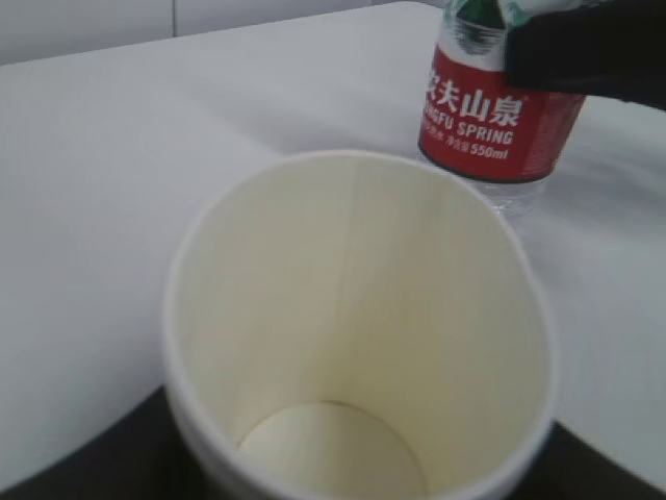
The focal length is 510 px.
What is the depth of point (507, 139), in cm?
19.7
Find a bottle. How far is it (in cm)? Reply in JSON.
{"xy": [491, 132], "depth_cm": 19.7}
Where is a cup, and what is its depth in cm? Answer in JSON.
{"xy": [359, 346], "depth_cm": 14.0}
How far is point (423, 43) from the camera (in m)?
0.521
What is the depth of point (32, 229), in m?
0.208
